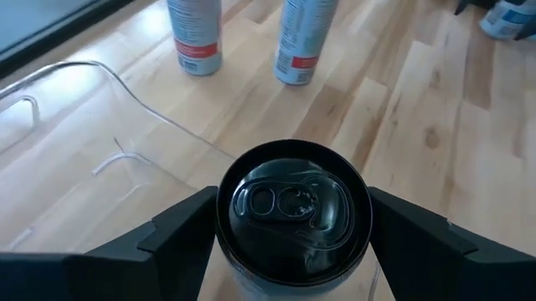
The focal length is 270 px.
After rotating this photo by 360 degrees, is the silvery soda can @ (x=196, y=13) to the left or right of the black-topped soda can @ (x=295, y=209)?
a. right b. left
b
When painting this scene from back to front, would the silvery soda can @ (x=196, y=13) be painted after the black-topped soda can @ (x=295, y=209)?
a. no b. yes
a
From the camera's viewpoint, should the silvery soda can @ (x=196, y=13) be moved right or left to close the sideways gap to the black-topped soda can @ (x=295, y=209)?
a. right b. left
a
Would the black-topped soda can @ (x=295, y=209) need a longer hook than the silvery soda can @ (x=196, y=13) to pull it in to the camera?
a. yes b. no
b
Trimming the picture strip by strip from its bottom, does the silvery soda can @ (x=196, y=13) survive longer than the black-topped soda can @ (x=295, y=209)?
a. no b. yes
b
